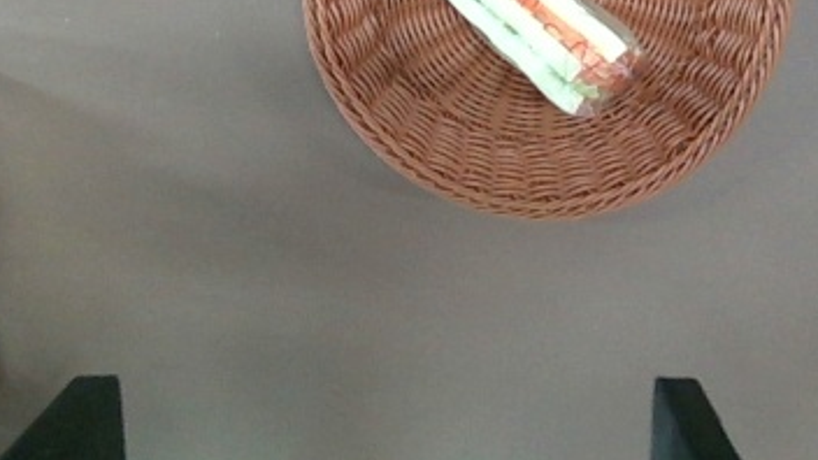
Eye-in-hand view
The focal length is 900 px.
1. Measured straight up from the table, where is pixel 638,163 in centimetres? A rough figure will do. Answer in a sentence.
It's 4 cm up.
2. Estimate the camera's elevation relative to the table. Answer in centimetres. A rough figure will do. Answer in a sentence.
The camera is at 59 cm.
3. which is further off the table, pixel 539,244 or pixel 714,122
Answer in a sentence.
Pixel 714,122 is higher.
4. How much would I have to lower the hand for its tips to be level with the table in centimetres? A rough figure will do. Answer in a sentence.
The tips are 45 cm up.
